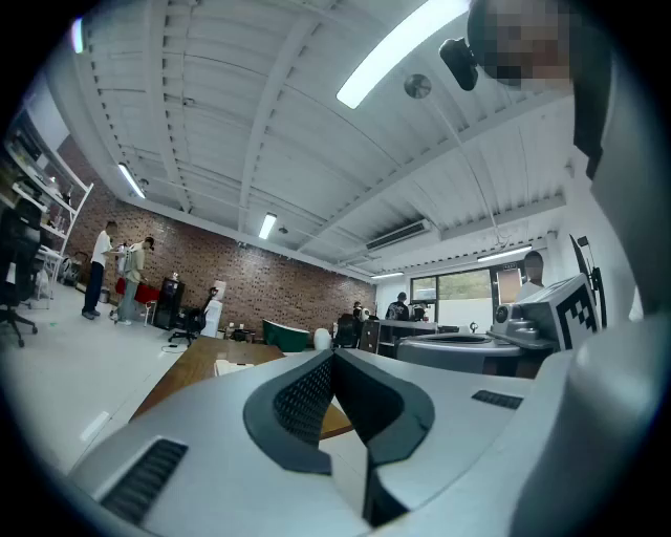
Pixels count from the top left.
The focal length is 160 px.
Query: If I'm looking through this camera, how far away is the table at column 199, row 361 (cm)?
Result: 53.7
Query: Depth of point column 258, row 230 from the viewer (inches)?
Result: 148.8
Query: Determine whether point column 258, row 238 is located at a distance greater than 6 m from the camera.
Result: no
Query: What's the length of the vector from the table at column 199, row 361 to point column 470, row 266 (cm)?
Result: 539.1
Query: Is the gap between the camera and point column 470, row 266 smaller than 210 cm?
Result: no
